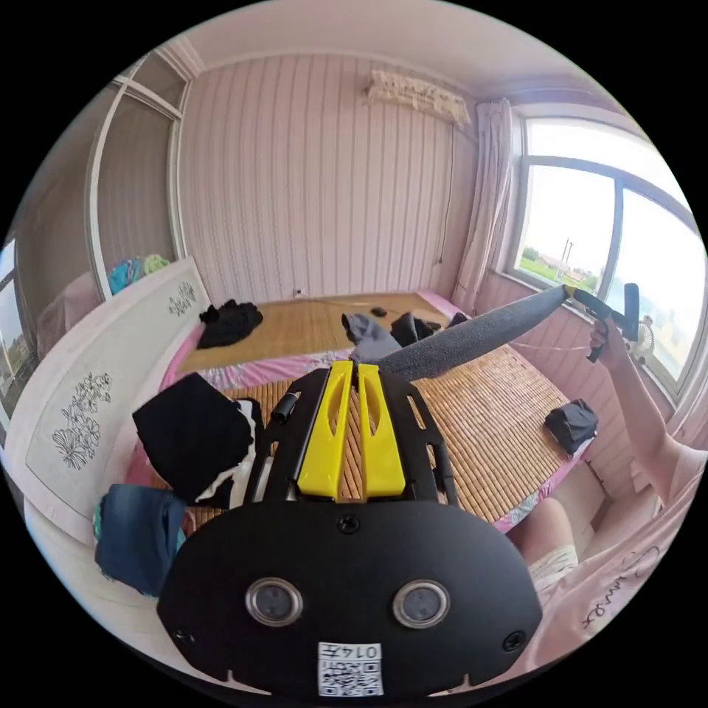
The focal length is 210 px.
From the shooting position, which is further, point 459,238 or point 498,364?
point 459,238

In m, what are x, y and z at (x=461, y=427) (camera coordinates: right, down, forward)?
(0.468, 0.296, 0.836)

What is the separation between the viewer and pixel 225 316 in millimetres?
1362

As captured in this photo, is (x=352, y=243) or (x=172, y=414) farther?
(x=352, y=243)

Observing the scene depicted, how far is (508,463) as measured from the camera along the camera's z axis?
26.68 inches

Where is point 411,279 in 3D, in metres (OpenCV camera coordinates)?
(0.602, -0.899, 2.156)

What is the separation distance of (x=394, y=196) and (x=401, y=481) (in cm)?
225.8

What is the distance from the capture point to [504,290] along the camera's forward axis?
1.782 m

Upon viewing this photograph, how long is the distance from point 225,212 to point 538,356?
124.53 inches

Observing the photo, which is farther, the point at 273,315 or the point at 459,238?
the point at 459,238

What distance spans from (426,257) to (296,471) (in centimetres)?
244.2

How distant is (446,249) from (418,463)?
8.467ft

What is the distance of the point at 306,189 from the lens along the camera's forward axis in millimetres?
1399

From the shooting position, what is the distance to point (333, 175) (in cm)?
137.9

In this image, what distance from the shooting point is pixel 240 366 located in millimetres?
1034

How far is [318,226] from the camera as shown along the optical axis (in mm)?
1612

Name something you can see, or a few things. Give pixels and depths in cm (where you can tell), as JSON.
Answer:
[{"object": "gray cloth", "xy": [369, 335]}, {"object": "gray short sleeve", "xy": [472, 341]}, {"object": "headboard", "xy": [88, 413]}, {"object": "dark clothes", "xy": [195, 435], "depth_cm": 43.8}, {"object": "bamboo mat", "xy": [479, 420], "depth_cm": 86.7}, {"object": "window", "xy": [612, 243]}]

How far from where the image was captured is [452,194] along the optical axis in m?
1.663
